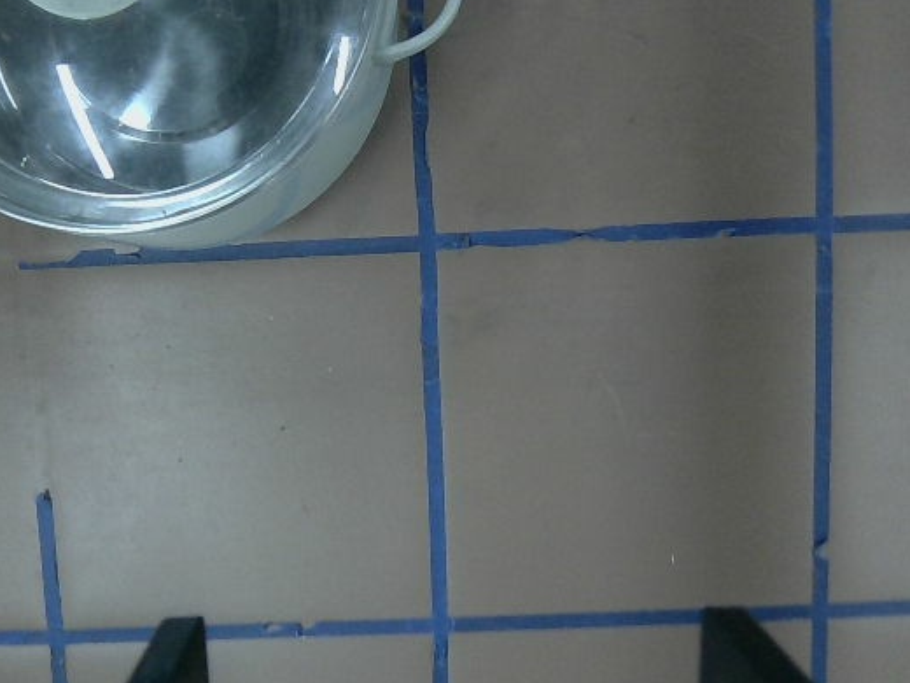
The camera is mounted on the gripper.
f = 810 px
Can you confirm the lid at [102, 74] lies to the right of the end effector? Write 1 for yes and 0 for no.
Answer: 0
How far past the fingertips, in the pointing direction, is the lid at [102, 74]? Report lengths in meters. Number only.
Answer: 0.29
